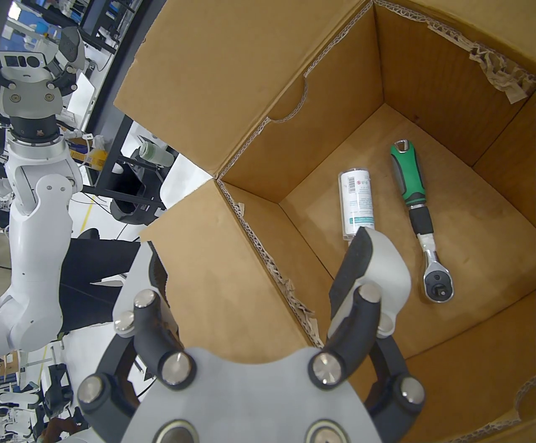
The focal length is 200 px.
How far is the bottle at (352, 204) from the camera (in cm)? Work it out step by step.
Actual size ≈ 4.1 cm
Endpoints: (340, 206), (372, 203)
Size in the image = √((372 - 340)² + (206 - 203)²) = 32 px
Depth = focal length × actual size / size in the image = 200 × 4.1 / 32 = 25.6 cm
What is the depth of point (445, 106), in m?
0.20
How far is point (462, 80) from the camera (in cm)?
15.1
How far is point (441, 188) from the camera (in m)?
0.25
